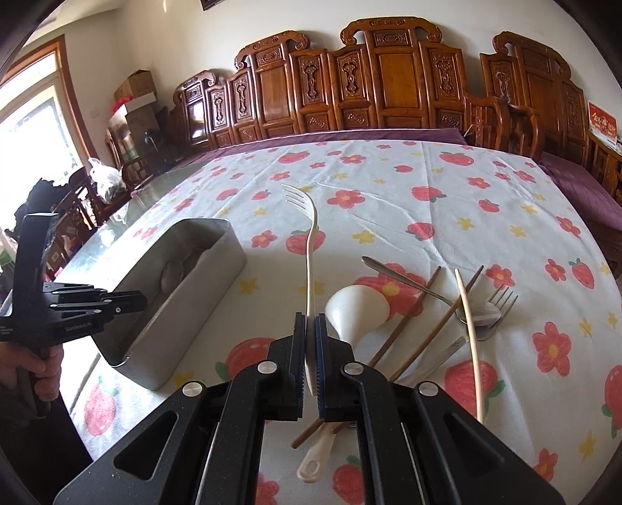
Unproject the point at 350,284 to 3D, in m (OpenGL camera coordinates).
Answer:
(0.040, -0.022, -0.230)

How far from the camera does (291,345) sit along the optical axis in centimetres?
9.4

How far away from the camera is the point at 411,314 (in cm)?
18.9

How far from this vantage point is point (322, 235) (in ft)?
0.973

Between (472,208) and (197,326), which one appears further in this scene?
(472,208)

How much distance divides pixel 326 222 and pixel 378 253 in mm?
93

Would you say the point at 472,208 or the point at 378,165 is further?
the point at 378,165

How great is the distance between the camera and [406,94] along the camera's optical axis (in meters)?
0.884

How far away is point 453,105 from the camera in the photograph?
806 millimetres

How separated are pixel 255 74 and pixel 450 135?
1156mm

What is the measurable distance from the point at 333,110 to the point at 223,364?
4.192ft

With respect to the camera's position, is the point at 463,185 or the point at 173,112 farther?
the point at 173,112

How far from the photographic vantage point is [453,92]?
77.1 cm

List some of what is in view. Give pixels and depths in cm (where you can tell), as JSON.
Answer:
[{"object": "white plastic fork", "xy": [311, 232]}, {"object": "metal spoon", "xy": [412, 284], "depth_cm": 20.6}, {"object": "light chopstick", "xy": [471, 337], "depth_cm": 15.0}, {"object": "flowered tablecloth", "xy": [428, 195], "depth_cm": 31.7}, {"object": "white spoon", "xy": [357, 306], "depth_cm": 18.0}]

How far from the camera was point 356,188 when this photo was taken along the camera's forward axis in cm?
36.7

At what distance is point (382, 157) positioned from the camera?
45.0cm

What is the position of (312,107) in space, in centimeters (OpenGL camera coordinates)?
(1.5, 84.7, -111.4)

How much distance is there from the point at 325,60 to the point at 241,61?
1.879 ft
